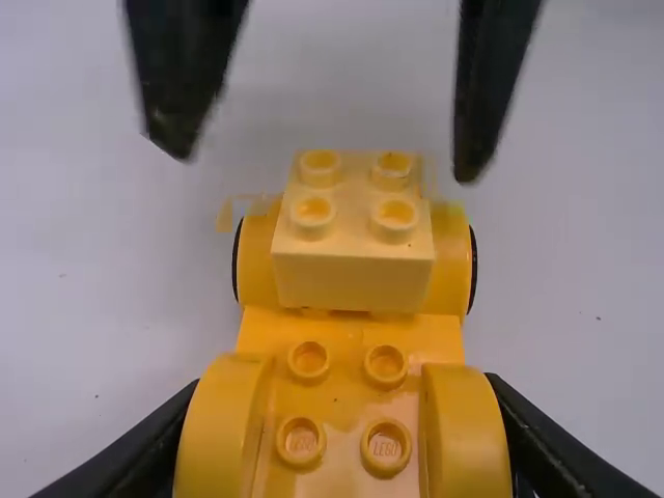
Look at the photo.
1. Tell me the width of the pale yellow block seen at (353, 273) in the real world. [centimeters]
3.3 cm
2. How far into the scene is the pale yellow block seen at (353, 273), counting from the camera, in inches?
3.3 in
